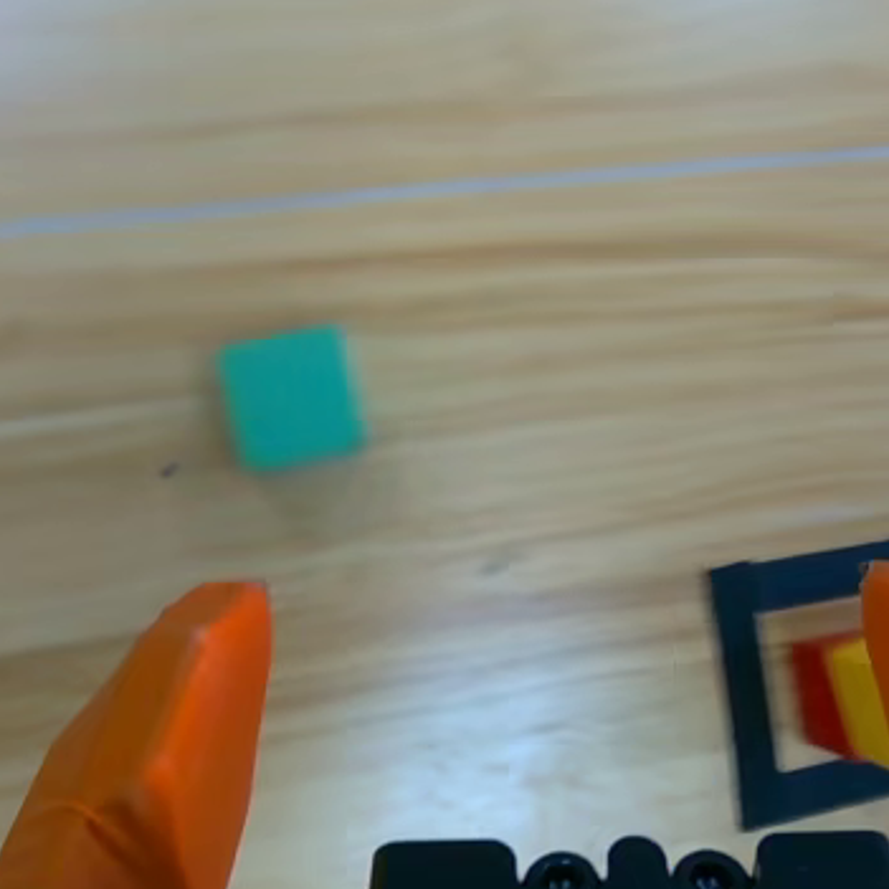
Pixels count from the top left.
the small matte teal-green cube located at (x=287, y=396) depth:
315 mm.
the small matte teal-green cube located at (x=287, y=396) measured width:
43 mm.
